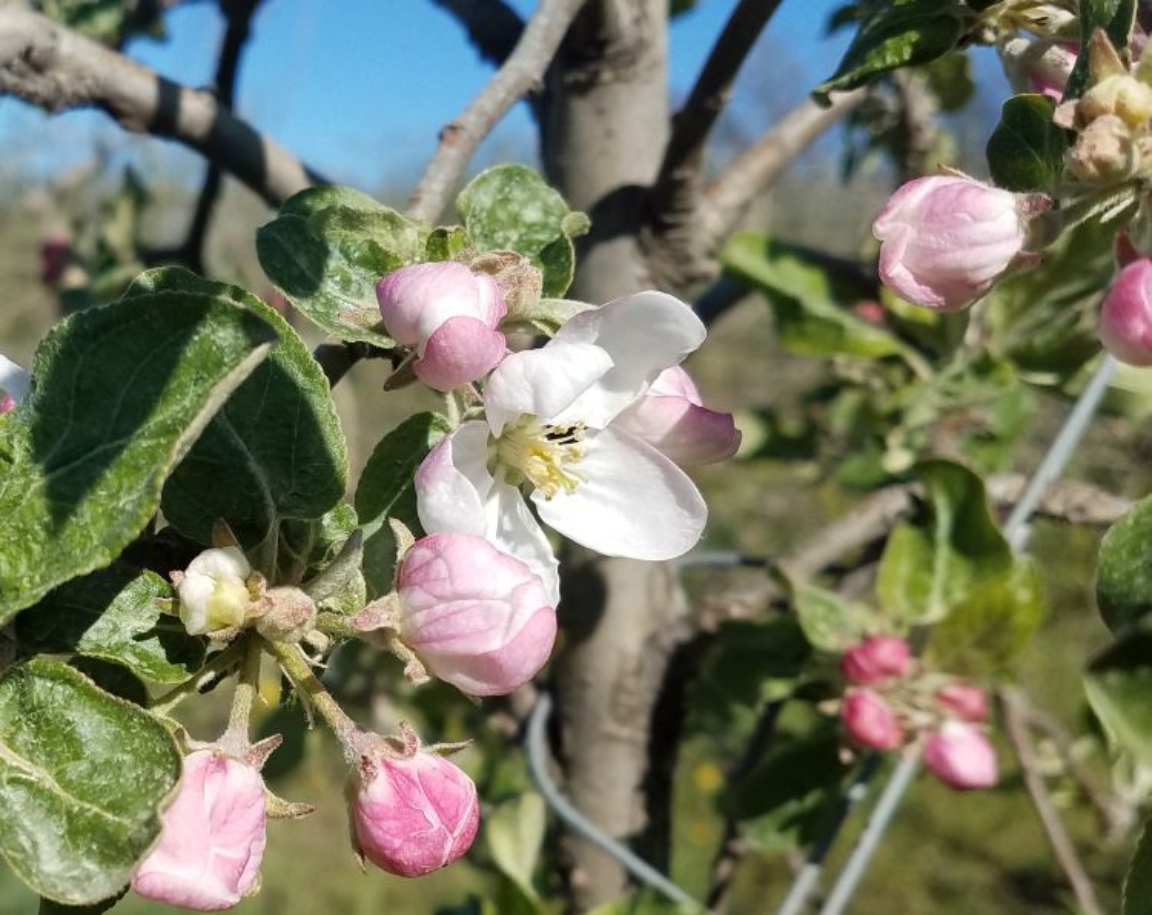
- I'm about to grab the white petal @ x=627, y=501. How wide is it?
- Roughly 1.6cm.
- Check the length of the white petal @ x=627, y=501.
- About 2.3cm, I think.
